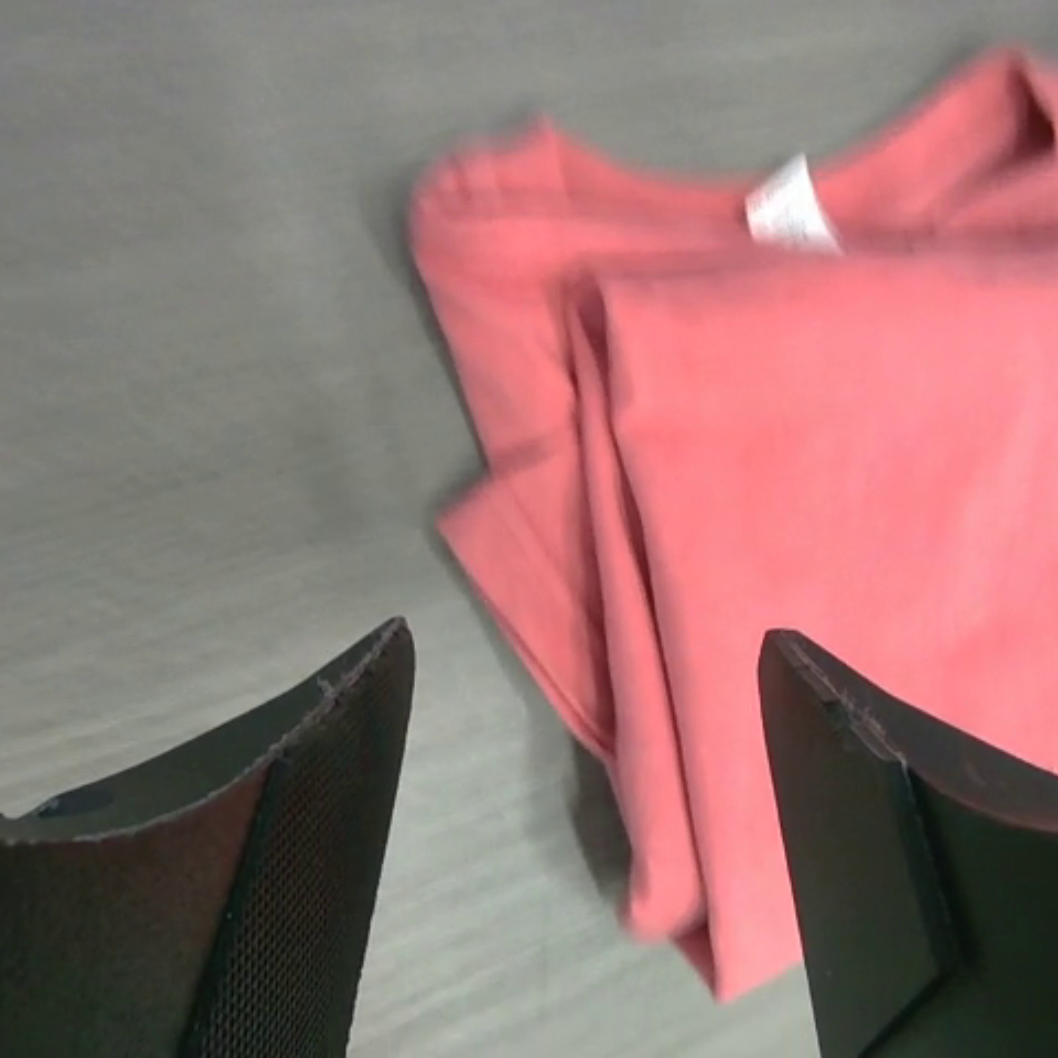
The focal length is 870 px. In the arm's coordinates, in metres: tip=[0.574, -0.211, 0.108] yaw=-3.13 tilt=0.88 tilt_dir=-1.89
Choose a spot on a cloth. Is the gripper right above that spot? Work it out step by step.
Cloth: at (959, 446)
Where the gripper would land: (486, 588)
Error right in the image ≈ 0.122 m
Error up in the image ≈ 0.037 m
Image right, in the arm's axes = (cos(yaw), sin(yaw)) = (cos(-3.13), sin(-3.13)) = (-1.000, -0.012)
Image up, in the arm's axes = (-sin(yaw), cos(yaw)) = (0.012, -1.000)
Move = error right × image right + error up × image up = 0.122 × (-1.000, -0.012) + 0.037 × (0.012, -1.000) = (-0.122, -0.038) m
New position = tip + move = (0.574, -0.211) + (-0.122, -0.038) = (0.452, -0.249) m
Distance to move = √((-0.122)² + (-0.038)²) = 0.128 m
Lined up (within 0.02 m)? 0.128 ≥ 0.02, so no
